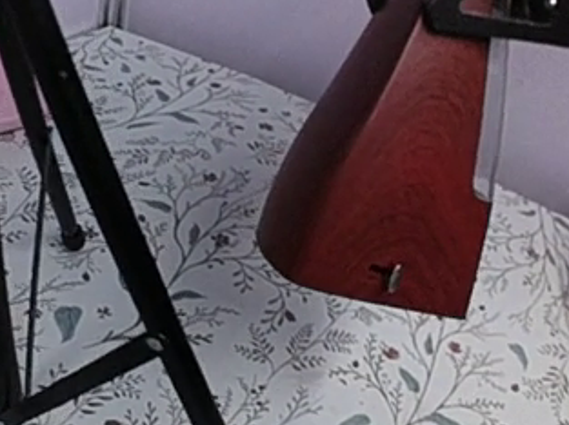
What's the camera's distance to the point at x=489, y=40, in centimetres? Roughly is fine. Just the number.
29
Which would the camera see as farther away: the point at x=111, y=217 or the point at x=489, y=171?
point at x=489, y=171
Need the closer of the point at x=415, y=211 and the point at x=168, y=155 to the camera.
point at x=415, y=211
does the camera sit more than 42 cm from the point at x=111, y=177
No.
